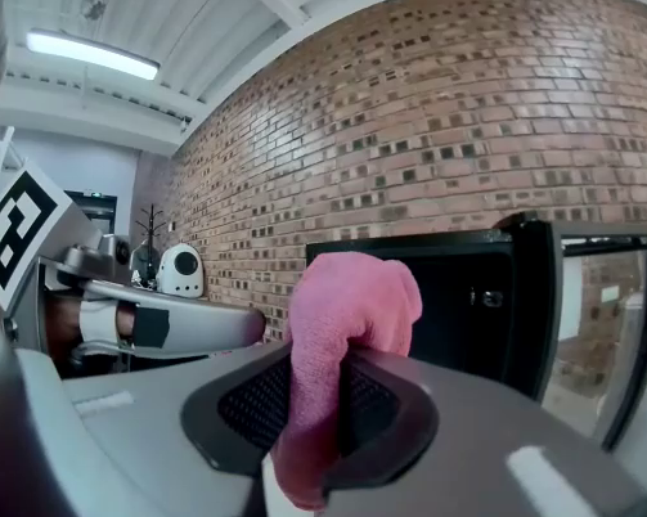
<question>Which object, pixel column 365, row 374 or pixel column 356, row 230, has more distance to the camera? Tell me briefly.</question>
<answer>Farther: pixel column 356, row 230</answer>
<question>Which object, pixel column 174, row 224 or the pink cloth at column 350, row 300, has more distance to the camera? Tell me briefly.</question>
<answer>Farther: pixel column 174, row 224</answer>
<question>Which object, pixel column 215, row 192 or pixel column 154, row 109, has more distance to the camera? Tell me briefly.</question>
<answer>Farther: pixel column 154, row 109</answer>
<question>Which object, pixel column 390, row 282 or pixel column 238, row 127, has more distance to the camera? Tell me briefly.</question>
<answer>Farther: pixel column 238, row 127</answer>
